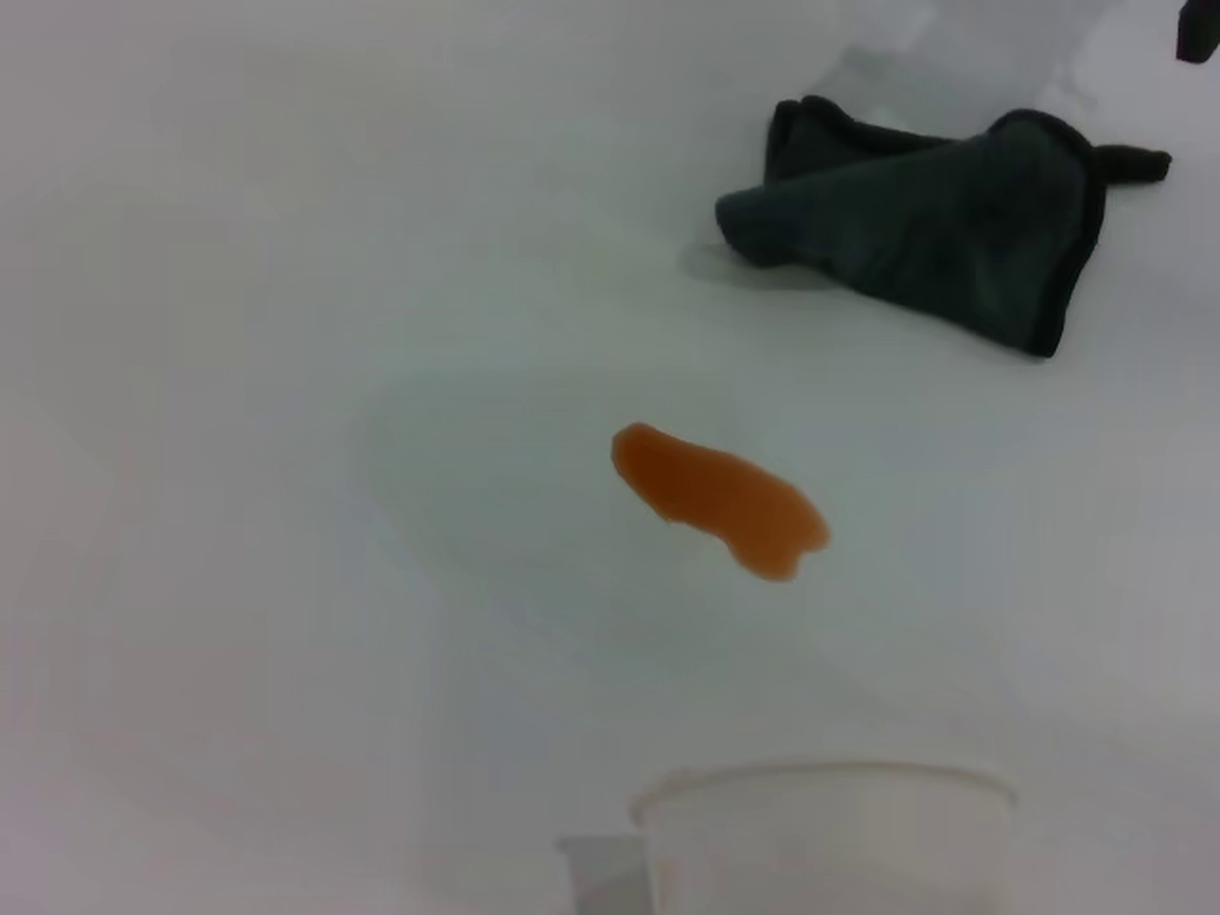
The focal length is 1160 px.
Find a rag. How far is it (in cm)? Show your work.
Position in the image: (935, 220)
Edge pixels: (767, 145), (1091, 252)
Size in the image = √((1091 - 767)² + (252 - 145)²) = 341 px
Actual size ≈ 11.1 cm
Distance from the camera = focal length · actual size / size in the image = 1160 · 11.1 / 341 = 37.8 cm
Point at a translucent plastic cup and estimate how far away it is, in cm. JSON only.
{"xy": [820, 820], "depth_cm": 26.0}
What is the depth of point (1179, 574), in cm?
32.0
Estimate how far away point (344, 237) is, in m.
0.35
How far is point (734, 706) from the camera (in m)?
0.28
